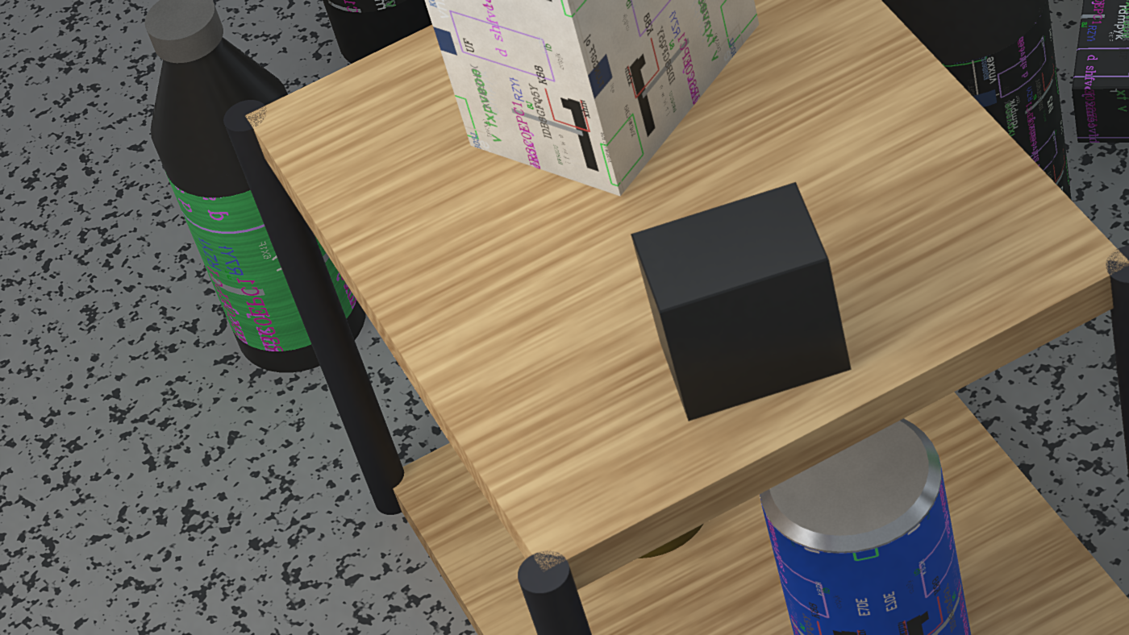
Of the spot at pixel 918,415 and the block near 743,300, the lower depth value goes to the block near 743,300.
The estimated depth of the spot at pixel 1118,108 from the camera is 1.36 m.
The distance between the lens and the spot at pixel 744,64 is 1.11 m.
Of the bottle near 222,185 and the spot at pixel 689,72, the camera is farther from the bottle near 222,185.
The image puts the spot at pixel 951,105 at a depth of 1.08 m.
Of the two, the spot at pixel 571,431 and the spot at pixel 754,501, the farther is the spot at pixel 754,501.
